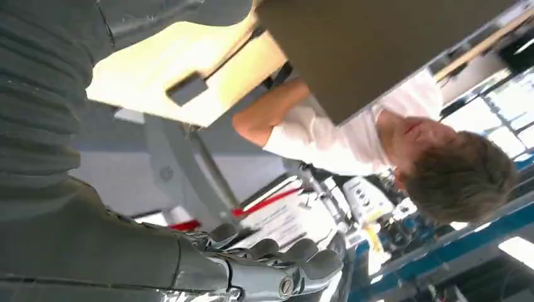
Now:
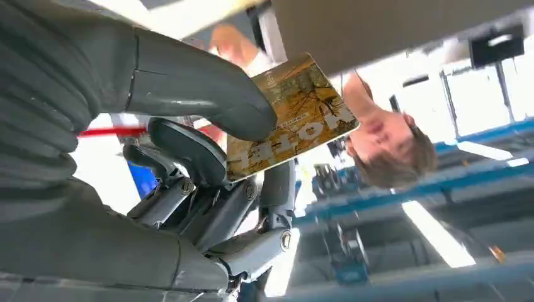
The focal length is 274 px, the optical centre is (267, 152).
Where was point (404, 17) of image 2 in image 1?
[427, 21]
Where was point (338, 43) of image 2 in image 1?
[365, 69]
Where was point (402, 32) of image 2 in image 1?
[430, 35]
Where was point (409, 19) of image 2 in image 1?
[433, 21]
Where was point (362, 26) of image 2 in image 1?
[384, 45]
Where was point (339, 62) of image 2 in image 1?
[372, 86]
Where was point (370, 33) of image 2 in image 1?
[396, 48]
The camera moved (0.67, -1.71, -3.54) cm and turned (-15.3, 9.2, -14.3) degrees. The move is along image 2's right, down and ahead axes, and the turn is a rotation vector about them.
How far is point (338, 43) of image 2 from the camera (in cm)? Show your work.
Same point in image 1: (365, 69)
Lens distortion: small
Without the rotation = (365, 69) rotated by (15.3, -9.2, 14.3) degrees = (353, 12)
Shift in y = 12 - 43 = -31 px
Pixels from centre = 12 - 152 = -140 px
Depth = (focal length * move down - pixels from centre * move ahead) / shift = (274 * (-1.71) - (-140) * (-3.54)) / (-31) = (-468.54 - 495.6) / (-31) = -964.14 / (-31) = 31.1 cm
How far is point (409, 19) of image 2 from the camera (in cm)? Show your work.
Same point in image 1: (433, 21)
Lens distortion: small
Without the rotation = (433, 21) rotated by (15.3, -9.2, 14.3) degrees = (435, -18)
Shift in y = -18 - 19 = -37 px
Pixels from centre = -18 - 152 = -170 px
Depth = (focal length * move down - pixels from centre * move ahead) / shift = (274 * (-1.71) - (-170) * (-3.54)) / (-37) = (-468.54 - 601.8) / (-37) = -1070.34 / (-37) = 28.9 cm
